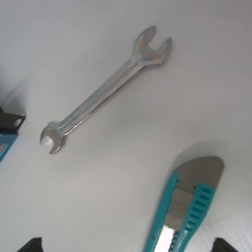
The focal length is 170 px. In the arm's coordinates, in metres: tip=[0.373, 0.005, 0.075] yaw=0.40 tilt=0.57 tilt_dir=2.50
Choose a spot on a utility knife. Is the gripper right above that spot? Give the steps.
Utility knife: pixel (177, 223)
Going straight down, the gripper lands at: (148, 212)
Gap right in the picture ≈ 0.025 m
Gap up in the picture ≈ -0.001 m
Picture right, in the arm's axes = (cos(yaw), sin(yaw)) = (cos(0.40), sin(0.40)) = (0.921, 0.389)
Picture up, in the arm's axes = (-sin(yaw), cos(yaw)) = (-0.389, 0.921)
Move = gap right · picture right + gap up · picture up = 0.025 · (0.921, 0.389) + (-0.001) · (-0.389, 0.921) = (0.023, 0.009) m
New position = tip + move = (0.373, 0.005) + (0.023, 0.009) = (0.396, 0.014) m
Length of the move = √(0.023² + 0.009²) = 0.025 m
Lined up (within 0.02 m)? 0.025 ≥ 0.02, so no
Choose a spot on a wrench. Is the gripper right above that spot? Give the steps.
Wrench: pixel (104, 88)
Going straight down, the gripper lands at: (148, 212)
Gap right in the picture ≈ -0.041 m
Gap up in the picture ≈ 0.105 m
Picture right, in the arm's axes = (cos(yaw), sin(yaw)) = (cos(0.40), sin(0.40)) = (0.921, 0.389)
Picture up, in the arm's axes = (-sin(yaw), cos(yaw)) = (-0.389, 0.921)
Move = gap right · picture right + gap up · picture up = -0.041 · (0.921, 0.389) + 0.105 · (-0.389, 0.921) = (-0.079, 0.081) m
New position = tip + move = (0.373, 0.005) + (-0.079, 0.081) = (0.294, 0.086) m
Length of the move = √((-0.079)² + 0.081²) = 0.113 m
Lined up (within 0.02 m)? 0.113 ≥ 0.02, so no
